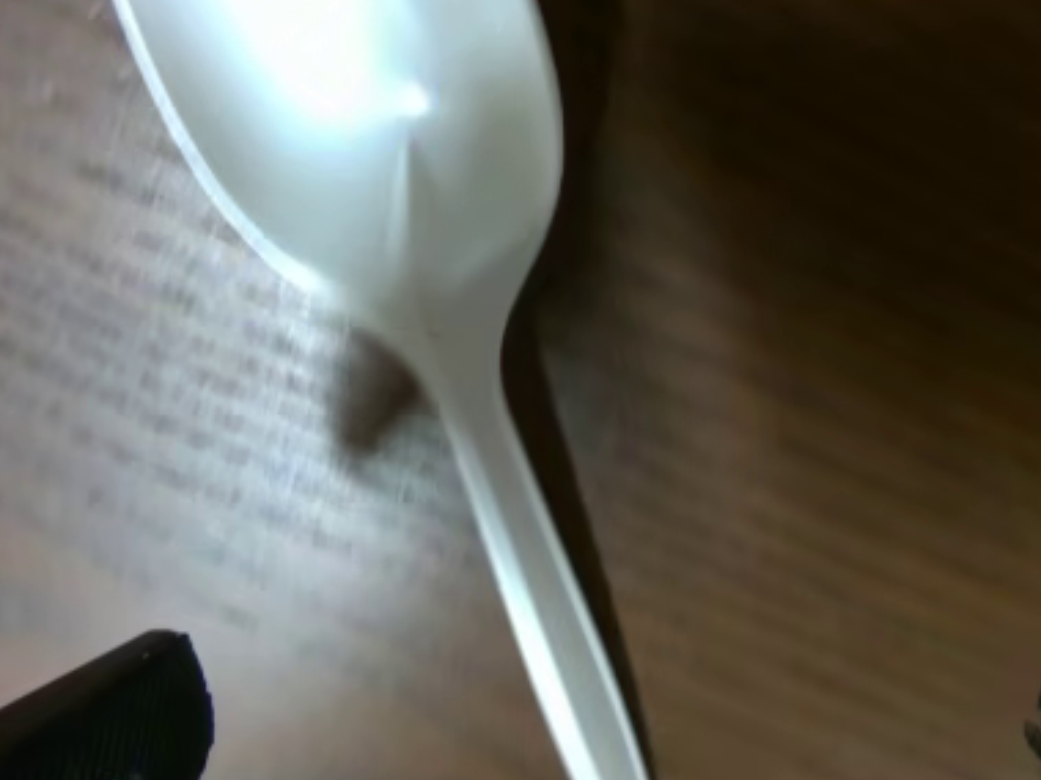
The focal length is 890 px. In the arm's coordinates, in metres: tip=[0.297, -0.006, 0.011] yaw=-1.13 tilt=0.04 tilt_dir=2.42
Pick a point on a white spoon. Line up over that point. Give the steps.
White spoon: pixel (325, 6)
Going straight down, the gripper lands at: (615, 558)
Offset right in the picture ≈ -0.028 m
Offset up in the picture ≈ 0.067 m
Picture right, in the arm's axes = (cos(yaw), sin(yaw)) = (cos(-1.13), sin(-1.13)) = (0.427, -0.904)
Picture up, in the arm's axes = (-sin(yaw), cos(yaw)) = (0.904, 0.427)
Move = offset right · picture right + offset up · picture up = -0.028 · (0.427, -0.904) + 0.067 · (0.904, 0.427) = (0.049, 0.054) m
Goal = tip + move = (0.297, -0.006) + (0.049, 0.054) = (0.346, 0.048) m
Length of the move = √(0.049² + 0.054²) = 0.073 m
Already lined up (within 0.02 m)? 0.073 ≥ 0.02, so no
